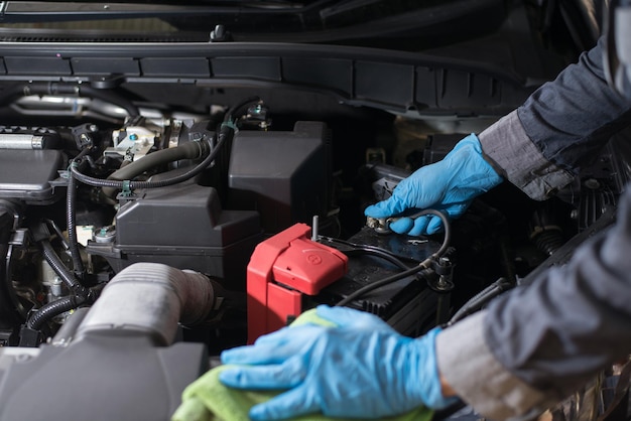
Input: how far away is the red battery terminal cover seen at (287, 277) from the camera in this shot
In cm, please.
Output: 109
Input: I want to know how far the car battery is from the camera. In cm, please.
Output: 111
Input: is point (65, 6) more distant from the lens than the black electrical cable seen at (73, 228)
(Y/N)
Output: Y
Input: Camera distance of the blue nitrile glove seen at (439, 189), in cm?
Output: 128
Input: what's the real distance the jacket cuff seen at (521, 159) to the car battery seen at (340, 276)
In cm, please.
Output: 30
Input: Depth-wise, the ribbed rubber hose seen at (161, 182) or point (489, 342): which comes first?
Output: point (489, 342)
Input: Distance between point (65, 6) and the ribbed rubber hose seen at (161, 182) please
In cm, please.
Output: 46
